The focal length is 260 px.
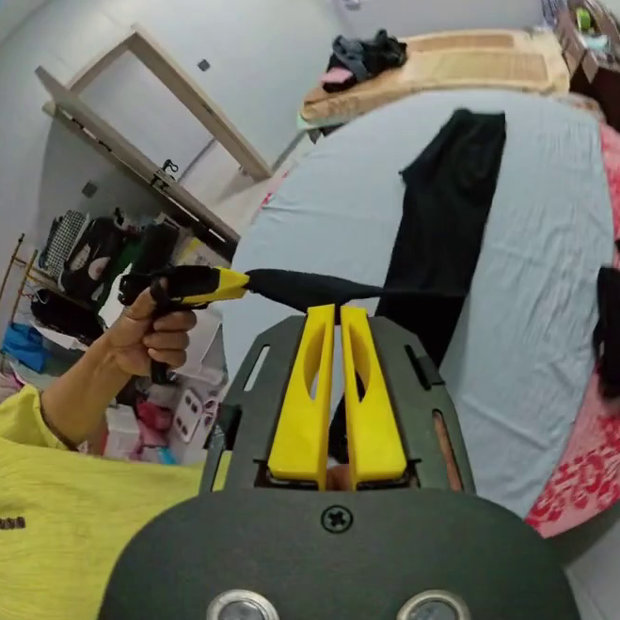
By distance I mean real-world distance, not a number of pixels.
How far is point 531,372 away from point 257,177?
3.62 meters

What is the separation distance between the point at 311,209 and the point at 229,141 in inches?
109.24

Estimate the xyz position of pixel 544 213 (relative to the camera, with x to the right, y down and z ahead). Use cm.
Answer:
(59.4, -26.3, 47.7)

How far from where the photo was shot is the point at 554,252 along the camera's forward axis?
43.9 centimetres

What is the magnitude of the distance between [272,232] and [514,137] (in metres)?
0.97

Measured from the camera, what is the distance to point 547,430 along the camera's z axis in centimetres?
33.8

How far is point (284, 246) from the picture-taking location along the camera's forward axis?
958mm

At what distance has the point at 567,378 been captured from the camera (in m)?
0.35

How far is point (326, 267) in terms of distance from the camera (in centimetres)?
80.4

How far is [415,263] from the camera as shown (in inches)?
24.74

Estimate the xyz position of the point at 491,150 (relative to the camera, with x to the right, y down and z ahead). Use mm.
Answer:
(551, -515, 608)

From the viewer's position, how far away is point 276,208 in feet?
3.61

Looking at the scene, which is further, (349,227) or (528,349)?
(349,227)

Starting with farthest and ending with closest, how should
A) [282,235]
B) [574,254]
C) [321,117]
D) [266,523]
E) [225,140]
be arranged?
[225,140]
[321,117]
[282,235]
[574,254]
[266,523]

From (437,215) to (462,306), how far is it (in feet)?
0.89

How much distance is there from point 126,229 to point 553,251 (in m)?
3.04

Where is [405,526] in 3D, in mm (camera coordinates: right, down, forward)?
(18, 45, 40)

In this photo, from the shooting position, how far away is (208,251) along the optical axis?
2531 mm

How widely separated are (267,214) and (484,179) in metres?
0.86

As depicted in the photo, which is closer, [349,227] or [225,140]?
[349,227]

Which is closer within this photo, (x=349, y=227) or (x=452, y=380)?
(x=452, y=380)

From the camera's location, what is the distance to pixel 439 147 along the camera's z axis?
0.70 m

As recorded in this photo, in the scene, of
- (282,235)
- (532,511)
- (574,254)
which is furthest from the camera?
(282,235)
